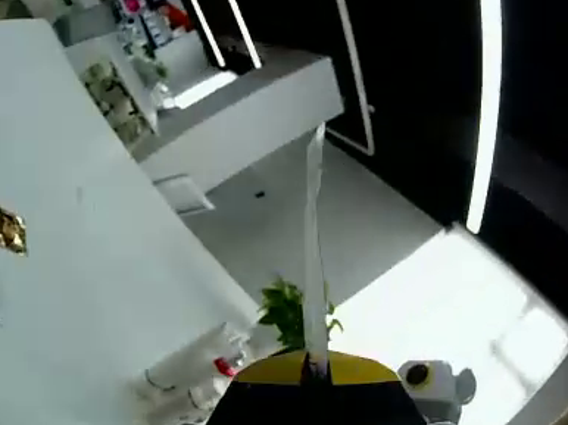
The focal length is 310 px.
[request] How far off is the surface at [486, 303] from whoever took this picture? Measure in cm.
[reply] 215
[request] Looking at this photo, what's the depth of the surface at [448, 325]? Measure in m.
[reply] 2.18
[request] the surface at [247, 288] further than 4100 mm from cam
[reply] no
